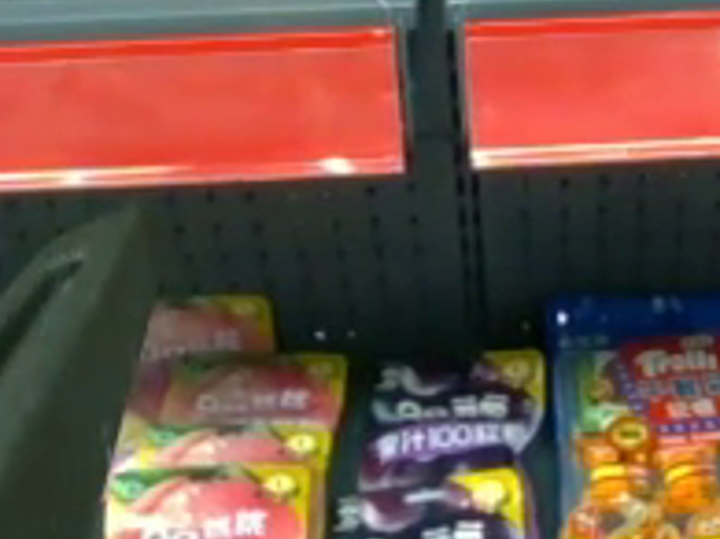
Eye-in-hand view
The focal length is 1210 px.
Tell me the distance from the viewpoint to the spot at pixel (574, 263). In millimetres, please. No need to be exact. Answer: 757 mm.
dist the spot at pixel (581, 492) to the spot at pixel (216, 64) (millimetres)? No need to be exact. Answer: 405 mm.
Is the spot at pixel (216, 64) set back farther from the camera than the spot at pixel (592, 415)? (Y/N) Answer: N.
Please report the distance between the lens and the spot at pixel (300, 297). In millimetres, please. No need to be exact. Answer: 785 mm.
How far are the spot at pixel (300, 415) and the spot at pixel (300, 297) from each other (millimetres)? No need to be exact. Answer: 84 mm.
